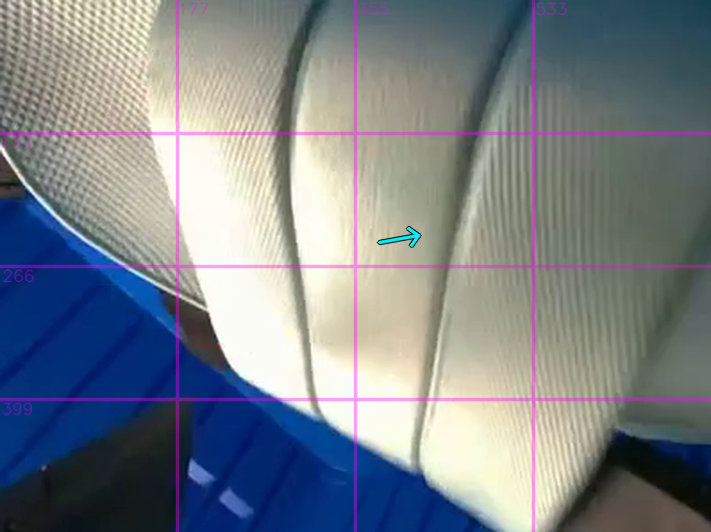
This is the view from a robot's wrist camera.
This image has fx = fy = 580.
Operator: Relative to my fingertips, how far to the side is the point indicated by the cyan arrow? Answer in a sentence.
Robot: For the fingers to line up with the point indicated by the cyan arrow, the hand should shift 0.4 cm to the right.
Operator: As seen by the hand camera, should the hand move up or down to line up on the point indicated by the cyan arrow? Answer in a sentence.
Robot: In this camera frame, the fingers aim at the point indicated by the cyan arrow once they move up.
